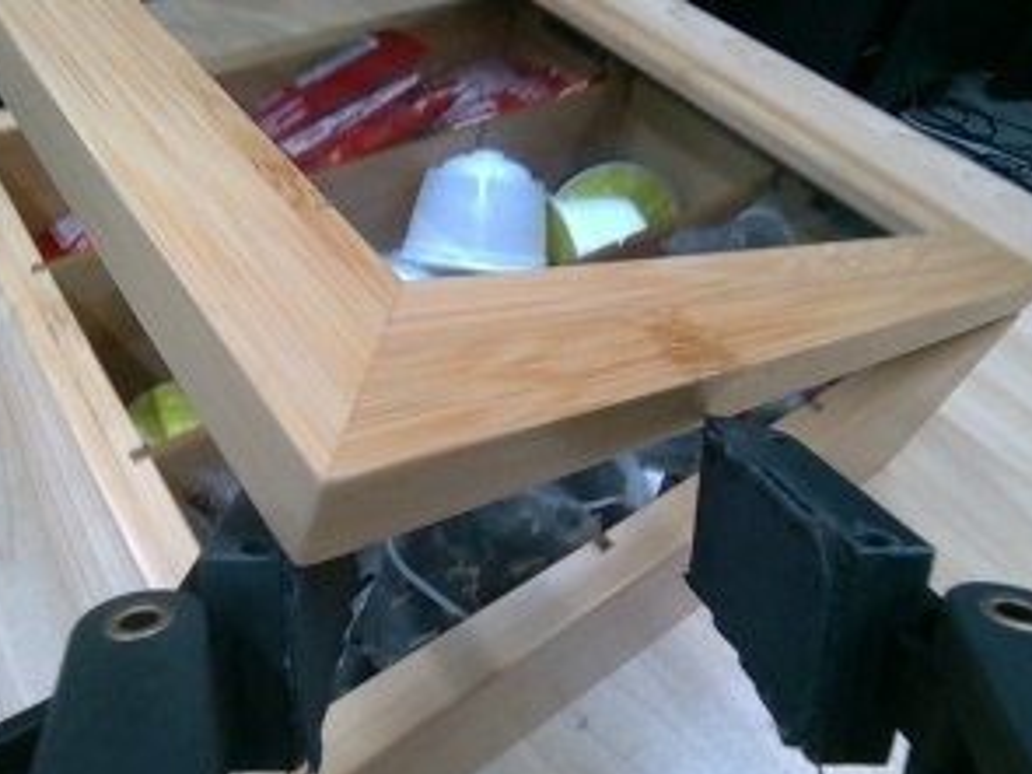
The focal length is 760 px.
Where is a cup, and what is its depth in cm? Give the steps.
Position in the image: (474, 232)
Edges: (414, 210), (543, 210)
Apparent size = 543 − 414 = 129 px
Actual size ≈ 3.9 cm
Depth = focal length × actual size ÷ apparent size = 760 × 3.9 ÷ 129 = 23.0 cm
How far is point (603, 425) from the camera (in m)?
0.09
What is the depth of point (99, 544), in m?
0.23
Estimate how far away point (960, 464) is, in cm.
27.1
